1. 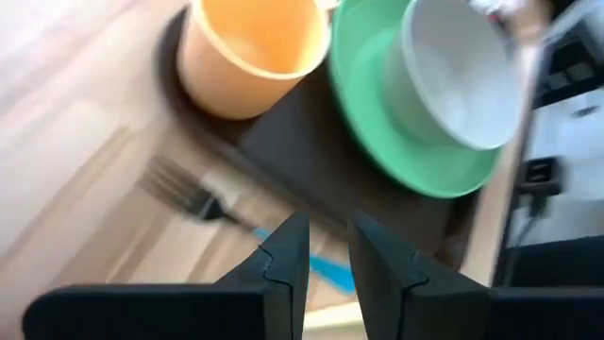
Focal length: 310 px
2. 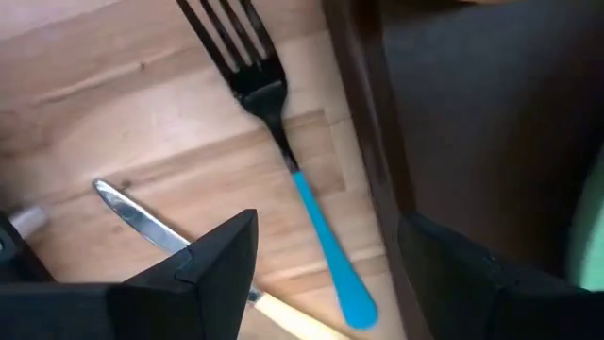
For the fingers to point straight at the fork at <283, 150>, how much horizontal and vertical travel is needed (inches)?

0.8 inches left, then 0.6 inches up

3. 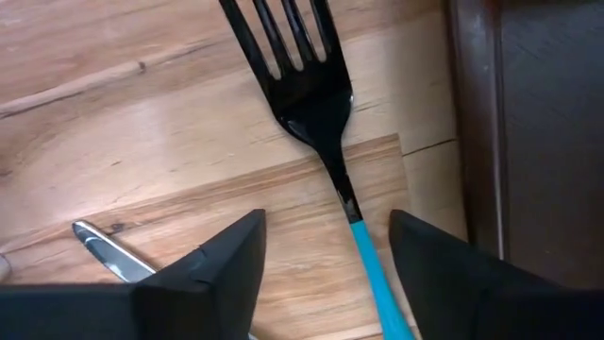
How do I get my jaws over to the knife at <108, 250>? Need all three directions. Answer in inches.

3.4 inches left, then 0.5 inches down, then 0.1 inches forward

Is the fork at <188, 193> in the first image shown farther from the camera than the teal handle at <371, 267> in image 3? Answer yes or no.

yes

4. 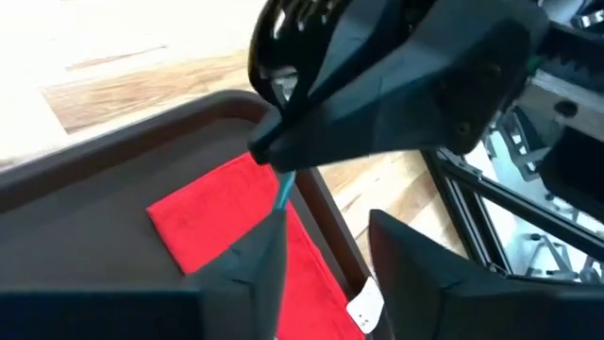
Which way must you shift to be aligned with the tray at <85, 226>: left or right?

left

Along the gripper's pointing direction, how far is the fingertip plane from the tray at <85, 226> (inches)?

approximately 3.7 inches

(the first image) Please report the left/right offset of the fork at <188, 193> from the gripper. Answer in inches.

3.9 inches left

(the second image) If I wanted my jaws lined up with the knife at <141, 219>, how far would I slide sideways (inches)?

3.8 inches left

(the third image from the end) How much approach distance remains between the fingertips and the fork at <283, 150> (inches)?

approximately 1.6 inches

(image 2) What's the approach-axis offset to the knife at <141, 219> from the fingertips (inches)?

approximately 1.8 inches

